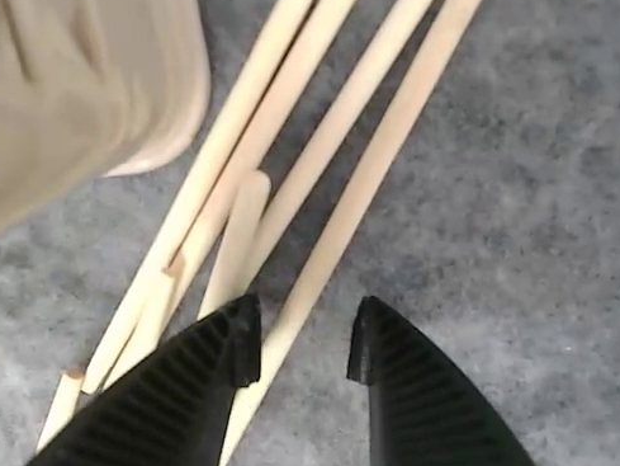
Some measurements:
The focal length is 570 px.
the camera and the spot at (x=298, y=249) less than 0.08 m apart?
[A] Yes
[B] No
[B]

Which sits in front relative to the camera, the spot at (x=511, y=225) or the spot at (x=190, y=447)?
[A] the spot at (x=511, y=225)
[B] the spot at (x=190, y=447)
[B]

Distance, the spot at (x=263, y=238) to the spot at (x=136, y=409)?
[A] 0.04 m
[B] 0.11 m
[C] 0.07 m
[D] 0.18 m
[A]

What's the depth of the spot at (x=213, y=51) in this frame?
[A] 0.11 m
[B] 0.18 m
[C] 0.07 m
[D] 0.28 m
[A]

